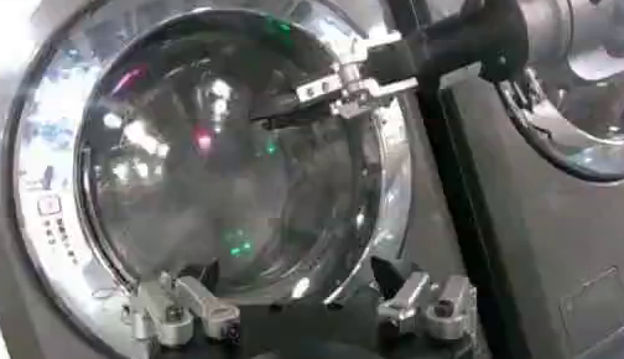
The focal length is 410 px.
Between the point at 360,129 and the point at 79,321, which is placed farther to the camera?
the point at 360,129

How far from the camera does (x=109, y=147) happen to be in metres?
0.542

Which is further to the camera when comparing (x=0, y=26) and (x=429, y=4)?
(x=429, y=4)

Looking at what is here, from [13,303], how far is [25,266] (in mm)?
50

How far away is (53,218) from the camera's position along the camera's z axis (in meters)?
0.482

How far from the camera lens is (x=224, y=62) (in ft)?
2.007

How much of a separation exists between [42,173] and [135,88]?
0.166 m

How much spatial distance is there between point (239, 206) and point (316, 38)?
28.1cm

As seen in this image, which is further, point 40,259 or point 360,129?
point 360,129

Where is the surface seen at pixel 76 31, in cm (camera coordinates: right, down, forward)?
(-30.1, -18.9, 49.0)

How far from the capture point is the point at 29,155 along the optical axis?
47.3 cm

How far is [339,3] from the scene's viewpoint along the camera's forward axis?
0.669 m

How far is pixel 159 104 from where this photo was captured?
569mm

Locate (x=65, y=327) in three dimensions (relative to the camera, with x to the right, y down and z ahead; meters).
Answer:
(-0.312, 0.187, 0.493)

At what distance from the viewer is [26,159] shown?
0.473 meters

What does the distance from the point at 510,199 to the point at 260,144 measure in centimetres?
48.5

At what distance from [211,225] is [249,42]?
0.286m

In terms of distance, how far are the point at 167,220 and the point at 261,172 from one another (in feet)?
0.525

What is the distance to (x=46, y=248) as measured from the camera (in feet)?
1.568

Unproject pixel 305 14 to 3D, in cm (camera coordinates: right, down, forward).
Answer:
(-1.1, -25.0, 61.3)

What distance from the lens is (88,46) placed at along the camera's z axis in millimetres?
496
